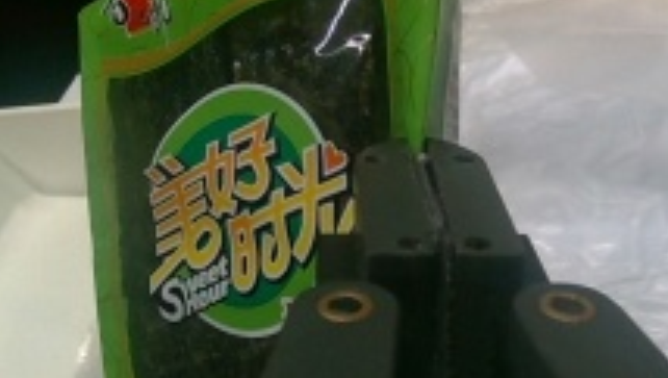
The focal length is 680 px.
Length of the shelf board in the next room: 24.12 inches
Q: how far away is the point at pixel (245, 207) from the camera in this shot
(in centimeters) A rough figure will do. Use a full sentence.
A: The distance from the camera to the point at pixel (245, 207) is 16 cm.
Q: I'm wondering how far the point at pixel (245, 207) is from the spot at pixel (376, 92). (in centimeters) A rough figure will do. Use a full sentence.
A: The direct distance between the spot at pixel (376, 92) and the point at pixel (245, 207) works out to 4 cm.
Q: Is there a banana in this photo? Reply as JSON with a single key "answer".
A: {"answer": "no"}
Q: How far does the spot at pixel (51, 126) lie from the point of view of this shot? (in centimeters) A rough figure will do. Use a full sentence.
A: Measured from the camera, the spot at pixel (51, 126) is 42 cm away.
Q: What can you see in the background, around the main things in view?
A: There are pale, whitish surfaces on both sides, with a shiny, wrinkled look on the right, and a dark area at the top left.
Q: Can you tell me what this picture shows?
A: A black gripper with its jaws close together is in front of a green packet with a dark middle and a round logo reading "Sweet Hour" along with Chinese characters.
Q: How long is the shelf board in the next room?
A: The shelf board in the next room is 24.12 inches long.
